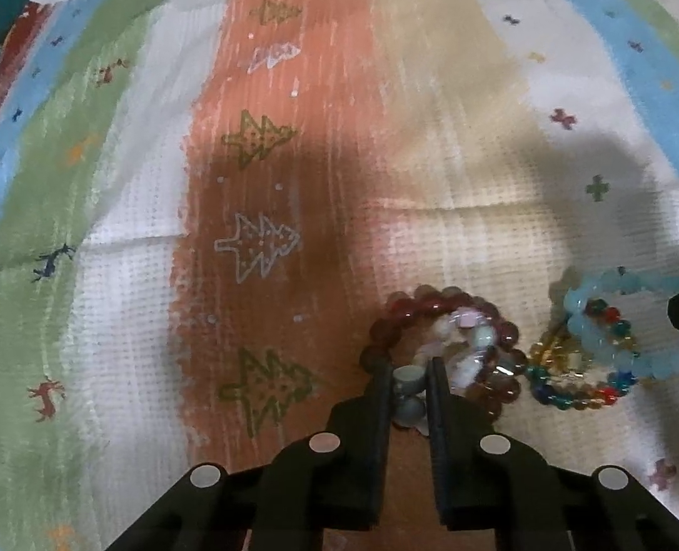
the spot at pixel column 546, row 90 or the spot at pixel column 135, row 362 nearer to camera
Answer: the spot at pixel column 135, row 362
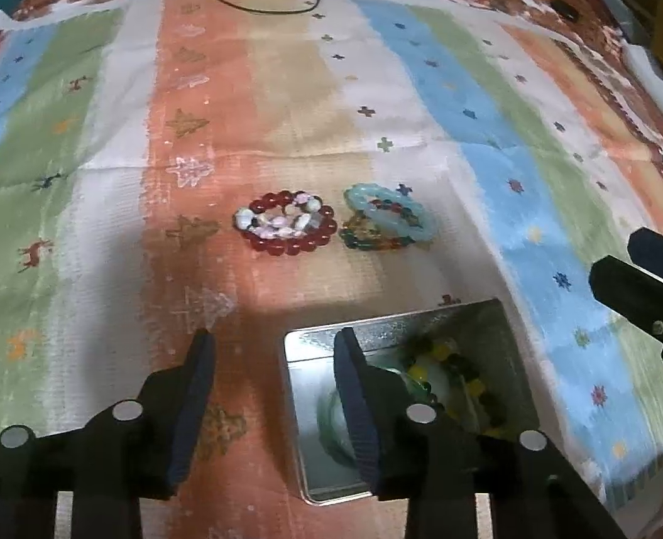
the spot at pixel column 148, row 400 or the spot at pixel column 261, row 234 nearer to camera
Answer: the spot at pixel column 148, row 400
